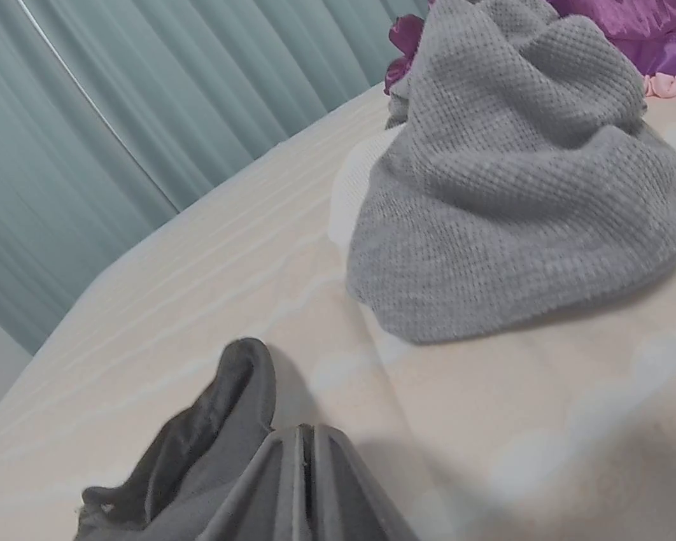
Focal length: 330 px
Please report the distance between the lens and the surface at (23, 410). 36.3 cm
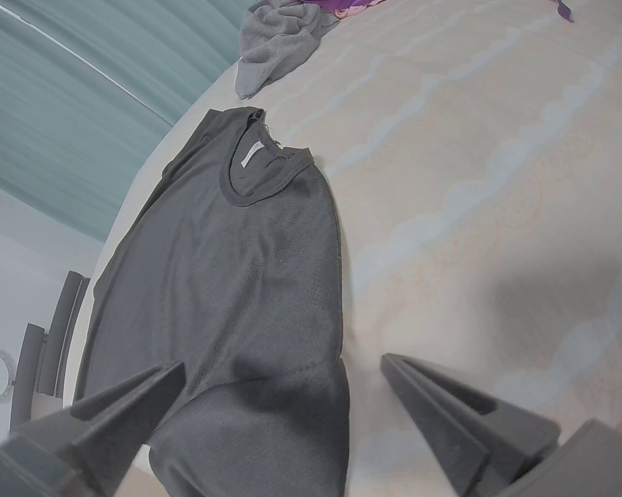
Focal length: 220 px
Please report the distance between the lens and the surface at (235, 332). 12.5 cm
